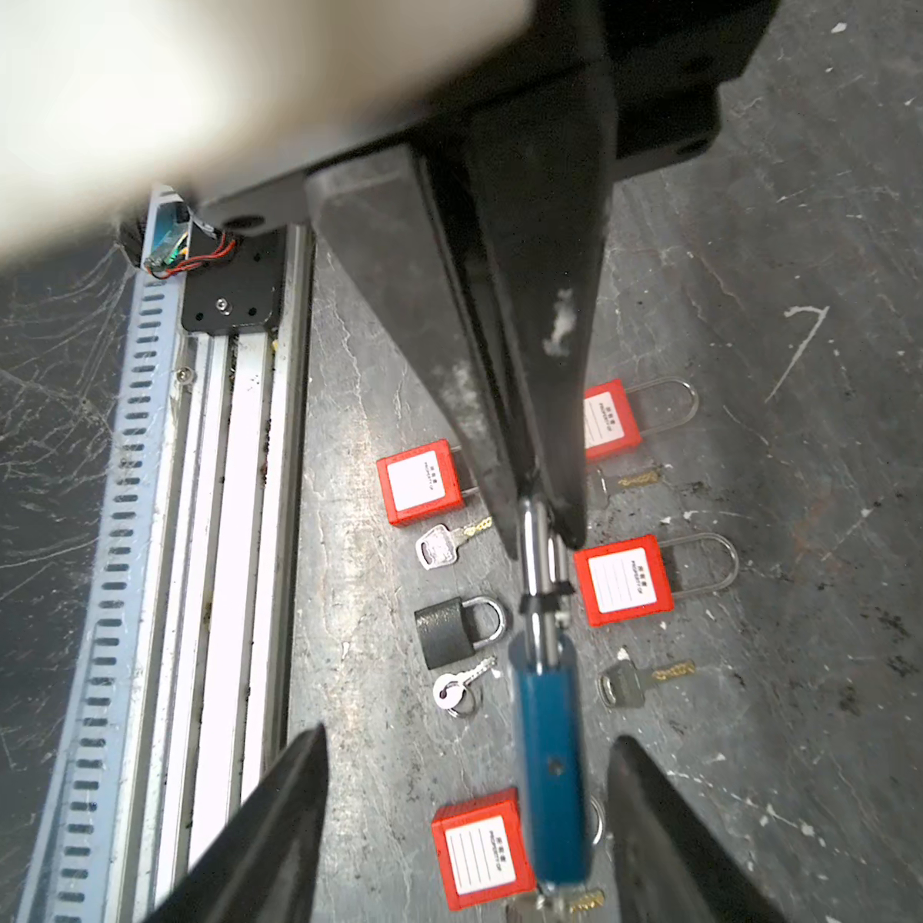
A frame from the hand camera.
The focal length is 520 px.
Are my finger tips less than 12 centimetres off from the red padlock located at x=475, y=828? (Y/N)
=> N.
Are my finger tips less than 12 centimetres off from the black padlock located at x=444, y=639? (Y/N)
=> N.
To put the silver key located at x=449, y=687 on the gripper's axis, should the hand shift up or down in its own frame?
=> Down.
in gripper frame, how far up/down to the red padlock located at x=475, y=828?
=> Down 18.5 centimetres.
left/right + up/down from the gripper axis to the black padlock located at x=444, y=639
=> Left 0.9 centimetres; down 12.7 centimetres.
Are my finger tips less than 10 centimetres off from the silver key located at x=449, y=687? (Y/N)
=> N.
